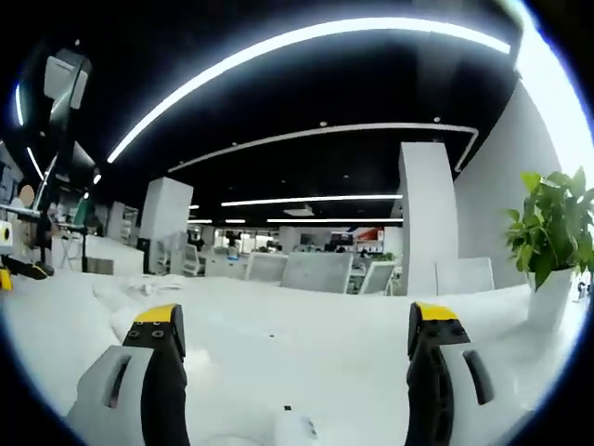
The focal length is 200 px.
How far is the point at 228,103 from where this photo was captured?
82.01 inches

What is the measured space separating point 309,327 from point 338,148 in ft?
9.348

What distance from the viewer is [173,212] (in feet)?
13.699

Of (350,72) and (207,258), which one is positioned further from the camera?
(207,258)

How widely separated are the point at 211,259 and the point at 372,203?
3577mm

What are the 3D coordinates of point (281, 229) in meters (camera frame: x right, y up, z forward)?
(-0.340, -0.183, 4.751)

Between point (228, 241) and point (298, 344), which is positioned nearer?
point (298, 344)

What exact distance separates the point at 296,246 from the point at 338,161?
236.6 cm

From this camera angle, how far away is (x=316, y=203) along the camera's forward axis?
4581mm

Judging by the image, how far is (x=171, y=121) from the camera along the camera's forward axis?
91.25 inches

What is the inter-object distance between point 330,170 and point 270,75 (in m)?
2.117

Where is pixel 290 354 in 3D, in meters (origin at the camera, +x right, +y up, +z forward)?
(-0.008, -0.221, 0.276)

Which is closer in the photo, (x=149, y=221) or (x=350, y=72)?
(x=350, y=72)

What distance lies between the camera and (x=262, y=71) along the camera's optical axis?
160.7cm

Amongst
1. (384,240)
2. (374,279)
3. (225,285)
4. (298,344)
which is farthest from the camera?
(384,240)

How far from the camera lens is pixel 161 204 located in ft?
12.735

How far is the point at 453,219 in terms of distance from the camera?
1.830m

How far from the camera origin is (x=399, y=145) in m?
2.433

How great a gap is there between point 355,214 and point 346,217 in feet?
0.876

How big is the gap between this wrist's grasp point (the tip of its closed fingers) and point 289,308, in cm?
49.8

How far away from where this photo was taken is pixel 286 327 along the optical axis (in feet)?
1.341

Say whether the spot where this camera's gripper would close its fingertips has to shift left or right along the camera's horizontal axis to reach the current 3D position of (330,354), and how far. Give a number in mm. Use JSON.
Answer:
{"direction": "right", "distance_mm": 49}

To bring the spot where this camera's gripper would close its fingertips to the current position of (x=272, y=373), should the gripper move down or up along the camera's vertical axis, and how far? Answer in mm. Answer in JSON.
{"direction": "down", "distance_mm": 154}

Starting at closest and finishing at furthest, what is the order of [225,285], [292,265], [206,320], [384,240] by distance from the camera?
[206,320]
[225,285]
[292,265]
[384,240]

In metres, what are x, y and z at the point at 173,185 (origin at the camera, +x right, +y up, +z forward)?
(-3.109, 0.938, 4.233)

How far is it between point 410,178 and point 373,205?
2268 millimetres

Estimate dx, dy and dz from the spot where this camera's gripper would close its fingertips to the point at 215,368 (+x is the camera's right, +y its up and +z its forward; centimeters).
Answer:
(-12.2, -14.7, 7.2)
